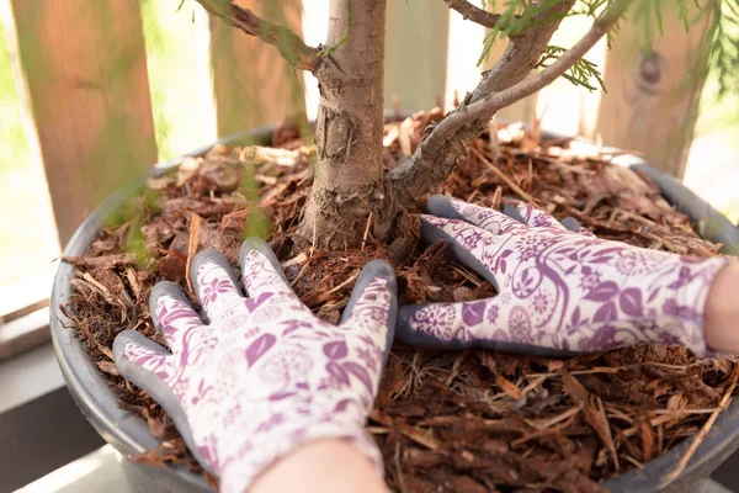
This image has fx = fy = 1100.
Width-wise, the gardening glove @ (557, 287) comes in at 8.2 centimetres.
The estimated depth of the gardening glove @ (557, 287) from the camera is 69.7 centimetres.
